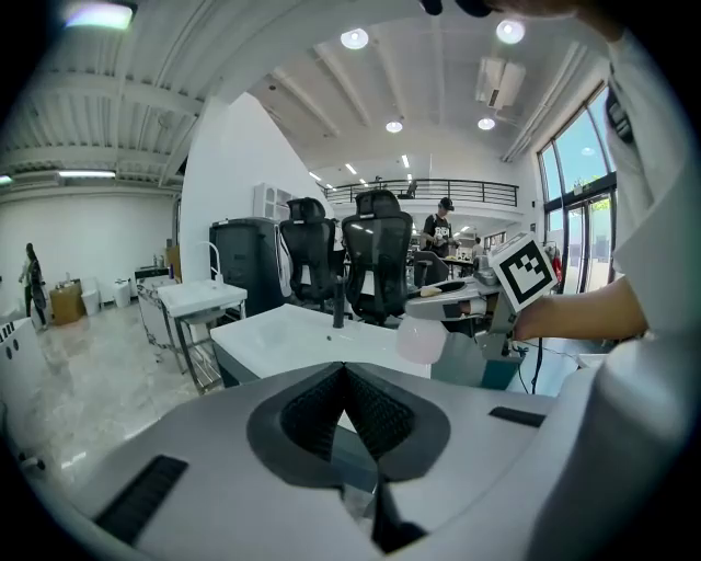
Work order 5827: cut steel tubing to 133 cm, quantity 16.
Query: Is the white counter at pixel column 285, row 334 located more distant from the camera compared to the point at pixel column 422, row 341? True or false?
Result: true
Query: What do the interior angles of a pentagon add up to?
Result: The interior angles of a pentagon add up to 540 degrees.
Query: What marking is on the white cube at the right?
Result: A black-and-white square marker pattern
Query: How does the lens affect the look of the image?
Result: It gives a strong fisheye distortion with dark, rounded corners.
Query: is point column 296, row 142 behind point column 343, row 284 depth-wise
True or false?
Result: true
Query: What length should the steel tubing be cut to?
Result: 133 cm
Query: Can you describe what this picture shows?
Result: A wide-angle view past a gripper shows a bright, high-ceilinged workspace with a white sink, two black office chairs, a person in a black cap and an upper level with a railing.
